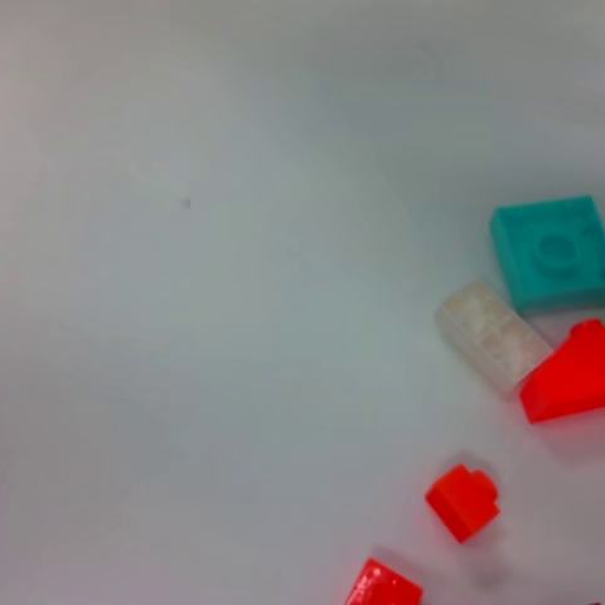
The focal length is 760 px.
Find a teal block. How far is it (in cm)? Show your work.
Position in the image: (552, 252)
Edge pixels: (548, 202), (565, 308)
Span in pixels = √((565 - 548)² + (308 - 202)²) = 107 px
Physical span ≈ 3.4 cm
Distance = focal length × physical span / span in pixels = 760 × 3.4 / 107 = 24.1 cm
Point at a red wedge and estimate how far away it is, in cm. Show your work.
Position in the image: (584, 368)
Edge pixels: (572, 328), (590, 409)
Span in pixels = √((590 - 572)² + (409 - 328)²) = 83 px
Physical span ≈ 2.3 cm
Distance = focal length × physical span / span in pixels = 760 × 2.3 / 83 = 21.1 cm
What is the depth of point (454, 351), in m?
0.227
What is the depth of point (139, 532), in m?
0.197
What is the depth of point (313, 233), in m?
0.241
